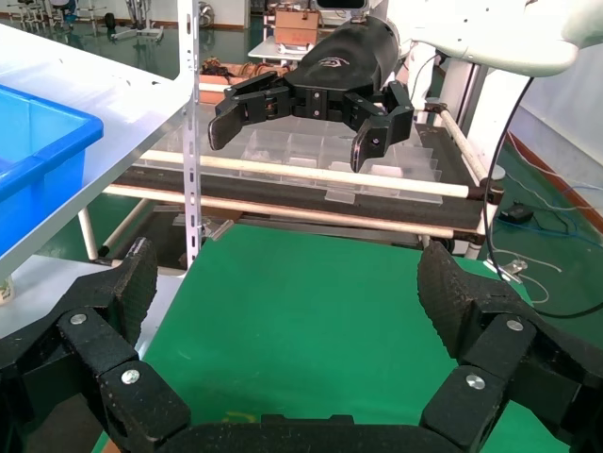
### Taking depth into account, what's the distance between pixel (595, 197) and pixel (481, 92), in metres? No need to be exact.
Estimated: 1.68 metres.

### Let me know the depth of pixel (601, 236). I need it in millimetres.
Roughly 2788 millimetres from the viewpoint.

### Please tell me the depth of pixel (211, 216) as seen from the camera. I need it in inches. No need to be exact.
45 inches from the camera.

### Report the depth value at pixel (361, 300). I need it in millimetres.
I'd estimate 704 millimetres.

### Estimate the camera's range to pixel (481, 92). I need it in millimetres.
I'd estimate 1793 millimetres.

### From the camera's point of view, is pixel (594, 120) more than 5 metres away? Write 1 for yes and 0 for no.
0

